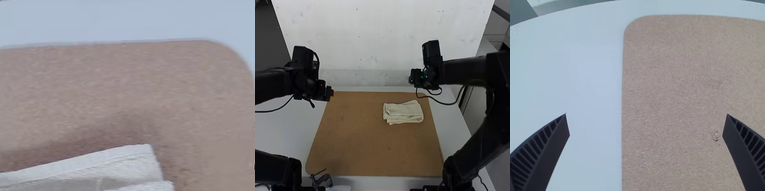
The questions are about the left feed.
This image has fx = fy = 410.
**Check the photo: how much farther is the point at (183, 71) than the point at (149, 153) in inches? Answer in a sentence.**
The offset in depth of the point at (183, 71) relative to the point at (149, 153) is 1.7 in.

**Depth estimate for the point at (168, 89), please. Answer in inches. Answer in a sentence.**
From the lens, the point at (168, 89) is about 12.1 in away.

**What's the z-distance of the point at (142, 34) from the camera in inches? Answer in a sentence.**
Measured from the camera, the point at (142, 34) is 13.0 in away.

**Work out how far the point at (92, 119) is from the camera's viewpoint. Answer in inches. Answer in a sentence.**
From where the picture was taken, the point at (92, 119) is about 11.8 in away.

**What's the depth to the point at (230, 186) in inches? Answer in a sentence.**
The distance from the camera to the point at (230, 186) comes out to 10.9 in.

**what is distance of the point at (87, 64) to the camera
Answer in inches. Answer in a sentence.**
The point at (87, 64) is at a depth of 12.5 in.

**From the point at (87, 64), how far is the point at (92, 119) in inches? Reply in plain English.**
Straight-line distance, the point at (87, 64) to the point at (92, 119): 1.8 in.

